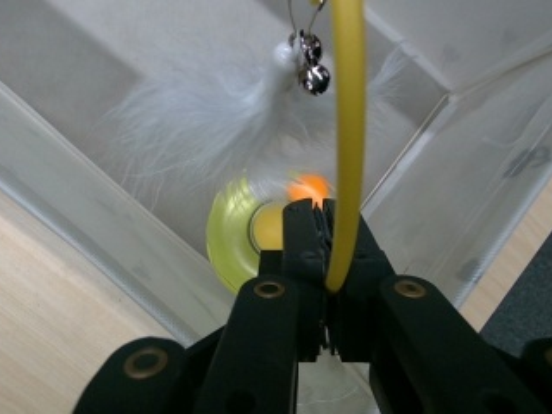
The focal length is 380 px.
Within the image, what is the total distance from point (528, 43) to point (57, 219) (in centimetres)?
30.2

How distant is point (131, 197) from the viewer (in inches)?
13.00

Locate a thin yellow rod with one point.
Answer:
[349,130]

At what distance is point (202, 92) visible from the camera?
335mm

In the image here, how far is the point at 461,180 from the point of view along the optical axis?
0.725 ft

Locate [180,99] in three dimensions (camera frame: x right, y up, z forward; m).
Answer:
(-0.085, 0.096, 0.334)

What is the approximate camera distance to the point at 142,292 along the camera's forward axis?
0.469ft

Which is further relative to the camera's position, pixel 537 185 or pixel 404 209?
pixel 404 209

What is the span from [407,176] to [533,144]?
0.478 ft

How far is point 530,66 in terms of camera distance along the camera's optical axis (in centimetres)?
24.4

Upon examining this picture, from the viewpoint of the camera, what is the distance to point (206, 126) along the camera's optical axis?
1.085ft

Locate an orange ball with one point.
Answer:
(311, 188)

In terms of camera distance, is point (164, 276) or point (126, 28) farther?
point (126, 28)

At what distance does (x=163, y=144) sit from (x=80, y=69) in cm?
9.8

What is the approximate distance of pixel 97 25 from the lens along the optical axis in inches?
13.18

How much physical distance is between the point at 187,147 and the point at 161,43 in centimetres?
9.7

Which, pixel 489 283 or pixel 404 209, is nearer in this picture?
pixel 404 209

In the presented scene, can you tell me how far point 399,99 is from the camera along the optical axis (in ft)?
1.134

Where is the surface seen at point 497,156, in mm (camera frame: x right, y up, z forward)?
(121, 28, 201)
